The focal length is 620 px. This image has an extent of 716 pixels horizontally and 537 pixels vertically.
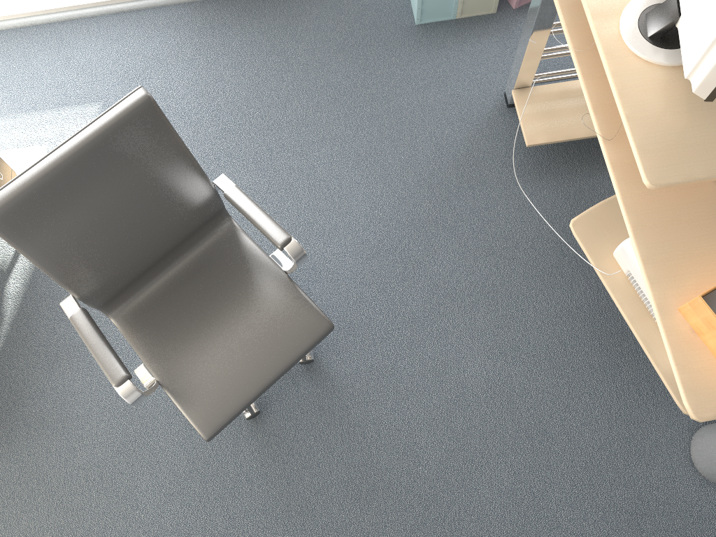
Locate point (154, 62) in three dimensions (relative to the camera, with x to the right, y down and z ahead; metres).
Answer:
(-0.92, -0.93, 2.81)

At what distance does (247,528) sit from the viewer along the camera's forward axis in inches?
83.9

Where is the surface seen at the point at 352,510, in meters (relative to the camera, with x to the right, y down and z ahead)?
(-0.02, 0.83, 2.14)

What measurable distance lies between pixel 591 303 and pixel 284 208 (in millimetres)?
1253

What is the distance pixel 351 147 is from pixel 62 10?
154 centimetres

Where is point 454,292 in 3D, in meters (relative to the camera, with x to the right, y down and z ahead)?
(0.37, 0.09, 2.38)

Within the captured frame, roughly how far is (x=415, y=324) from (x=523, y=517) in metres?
0.76

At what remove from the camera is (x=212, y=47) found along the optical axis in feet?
9.26

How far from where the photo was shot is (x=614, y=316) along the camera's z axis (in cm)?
232

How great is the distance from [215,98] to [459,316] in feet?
4.68

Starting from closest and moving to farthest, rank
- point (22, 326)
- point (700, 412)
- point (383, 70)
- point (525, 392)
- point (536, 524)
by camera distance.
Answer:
point (700, 412) → point (536, 524) → point (525, 392) → point (22, 326) → point (383, 70)

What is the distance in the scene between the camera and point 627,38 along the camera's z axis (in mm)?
1661

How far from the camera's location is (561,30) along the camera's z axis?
7.44 ft

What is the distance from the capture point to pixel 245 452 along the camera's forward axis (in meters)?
2.22

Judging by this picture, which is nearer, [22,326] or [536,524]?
[536,524]

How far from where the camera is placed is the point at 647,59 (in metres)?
1.64

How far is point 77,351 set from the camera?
237 centimetres

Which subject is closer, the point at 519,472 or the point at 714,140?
the point at 714,140

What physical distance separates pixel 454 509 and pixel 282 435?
65cm

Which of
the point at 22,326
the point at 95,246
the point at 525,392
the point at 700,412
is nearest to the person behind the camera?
the point at 700,412

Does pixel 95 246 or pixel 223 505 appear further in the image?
pixel 223 505

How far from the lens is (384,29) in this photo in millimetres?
2815

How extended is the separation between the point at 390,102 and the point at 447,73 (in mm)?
291
